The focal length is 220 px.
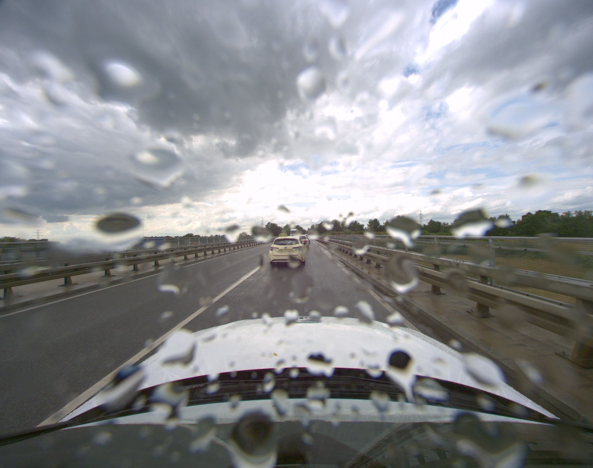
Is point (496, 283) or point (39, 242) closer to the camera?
point (39, 242)

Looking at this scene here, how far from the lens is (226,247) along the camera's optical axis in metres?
19.5

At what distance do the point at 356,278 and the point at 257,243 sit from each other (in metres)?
27.5

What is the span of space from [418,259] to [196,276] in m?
7.50

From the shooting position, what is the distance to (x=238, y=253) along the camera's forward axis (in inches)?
696

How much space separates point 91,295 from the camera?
597 cm

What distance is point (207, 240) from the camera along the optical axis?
23.8 m

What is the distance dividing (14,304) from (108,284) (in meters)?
2.05

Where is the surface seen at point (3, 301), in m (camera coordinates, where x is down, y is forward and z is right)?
(1.57, 5.08, -6.81)

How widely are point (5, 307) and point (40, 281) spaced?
45.3 inches

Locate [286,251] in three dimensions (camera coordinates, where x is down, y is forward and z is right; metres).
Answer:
(0.87, 10.09, -0.64)

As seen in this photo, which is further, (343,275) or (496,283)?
(496,283)

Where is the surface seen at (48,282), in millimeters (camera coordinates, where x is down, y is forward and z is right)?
(1591, 7123, -8084)

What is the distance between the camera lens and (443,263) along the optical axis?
4666 millimetres

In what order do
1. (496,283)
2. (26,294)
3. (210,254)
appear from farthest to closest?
(496,283) → (210,254) → (26,294)

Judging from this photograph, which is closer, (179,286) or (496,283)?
(179,286)

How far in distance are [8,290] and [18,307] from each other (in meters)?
1.07

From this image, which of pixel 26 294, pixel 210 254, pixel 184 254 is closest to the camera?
pixel 26 294

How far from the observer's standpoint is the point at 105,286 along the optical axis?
688 centimetres

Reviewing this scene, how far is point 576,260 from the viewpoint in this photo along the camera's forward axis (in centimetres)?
7159

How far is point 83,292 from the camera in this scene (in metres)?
6.28

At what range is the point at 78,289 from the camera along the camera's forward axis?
6252 mm

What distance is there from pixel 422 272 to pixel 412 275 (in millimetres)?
412
